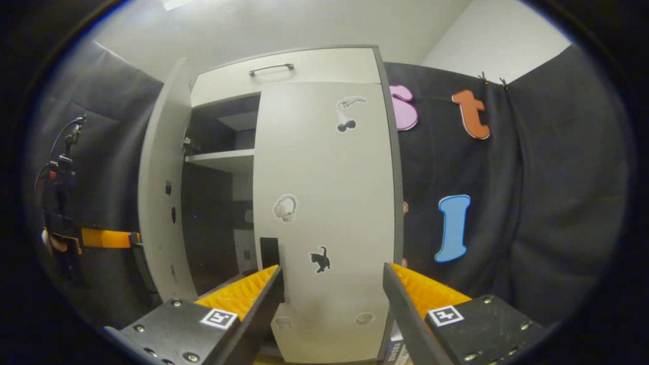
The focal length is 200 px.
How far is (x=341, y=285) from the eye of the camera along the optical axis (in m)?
0.299

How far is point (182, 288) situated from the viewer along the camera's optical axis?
31.5cm

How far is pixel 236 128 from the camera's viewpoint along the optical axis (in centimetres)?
61.6

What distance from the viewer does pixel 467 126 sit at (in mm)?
596

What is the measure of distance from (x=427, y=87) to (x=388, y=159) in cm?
60.4

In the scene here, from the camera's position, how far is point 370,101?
0.345 meters

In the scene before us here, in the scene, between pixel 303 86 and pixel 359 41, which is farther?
pixel 359 41

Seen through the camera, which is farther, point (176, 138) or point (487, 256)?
point (487, 256)

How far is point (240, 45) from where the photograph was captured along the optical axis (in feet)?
3.989

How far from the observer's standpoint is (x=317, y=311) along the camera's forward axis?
0.967 feet

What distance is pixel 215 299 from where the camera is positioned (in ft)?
0.271

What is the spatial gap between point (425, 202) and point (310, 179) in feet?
1.590

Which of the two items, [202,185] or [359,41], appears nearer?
[202,185]

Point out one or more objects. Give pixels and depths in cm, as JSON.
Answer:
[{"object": "shelf", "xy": [222, 160], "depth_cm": 44.4}, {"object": "shoe cabinet", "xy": [281, 68], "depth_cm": 38.4}]

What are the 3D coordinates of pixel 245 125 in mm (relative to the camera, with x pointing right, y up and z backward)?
(-265, 215, -601)

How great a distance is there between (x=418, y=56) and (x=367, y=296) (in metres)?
2.288

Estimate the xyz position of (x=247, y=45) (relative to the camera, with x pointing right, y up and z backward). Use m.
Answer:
(-0.690, 1.359, -1.238)

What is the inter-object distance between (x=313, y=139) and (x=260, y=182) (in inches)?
4.88
